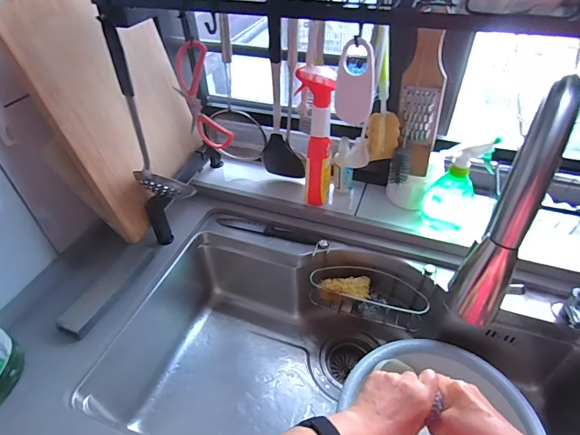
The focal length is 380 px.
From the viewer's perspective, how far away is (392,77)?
65.4 cm

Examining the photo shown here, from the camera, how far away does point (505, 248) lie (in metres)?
0.36

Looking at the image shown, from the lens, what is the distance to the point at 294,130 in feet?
2.54

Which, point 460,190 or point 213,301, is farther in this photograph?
point 213,301

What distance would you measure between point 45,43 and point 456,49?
630 millimetres

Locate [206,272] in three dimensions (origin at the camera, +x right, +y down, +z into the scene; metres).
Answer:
(-0.193, 0.127, 0.879)

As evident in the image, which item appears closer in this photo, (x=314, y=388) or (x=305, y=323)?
(x=314, y=388)

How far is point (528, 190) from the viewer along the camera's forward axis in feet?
1.12

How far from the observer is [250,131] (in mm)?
858

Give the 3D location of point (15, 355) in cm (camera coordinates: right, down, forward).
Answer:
(-41.7, 21.0, 57.8)

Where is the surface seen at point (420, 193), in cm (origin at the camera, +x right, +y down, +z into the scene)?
(25.8, -4.7, 75.2)

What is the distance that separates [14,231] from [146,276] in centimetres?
23.0

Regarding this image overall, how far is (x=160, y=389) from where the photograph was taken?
2.540 ft

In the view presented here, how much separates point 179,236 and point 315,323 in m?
0.37

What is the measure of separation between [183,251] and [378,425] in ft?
1.73

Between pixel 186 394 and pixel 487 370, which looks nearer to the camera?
pixel 487 370

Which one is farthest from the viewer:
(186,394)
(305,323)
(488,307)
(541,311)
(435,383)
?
(305,323)

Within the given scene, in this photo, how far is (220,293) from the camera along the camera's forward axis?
0.92 m

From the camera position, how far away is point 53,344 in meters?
0.62

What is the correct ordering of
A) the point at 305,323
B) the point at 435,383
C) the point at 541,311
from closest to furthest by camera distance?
the point at 435,383 → the point at 541,311 → the point at 305,323

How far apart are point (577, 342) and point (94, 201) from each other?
2.846ft

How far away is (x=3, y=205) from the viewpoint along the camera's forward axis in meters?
0.61

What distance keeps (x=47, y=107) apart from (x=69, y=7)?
164 mm
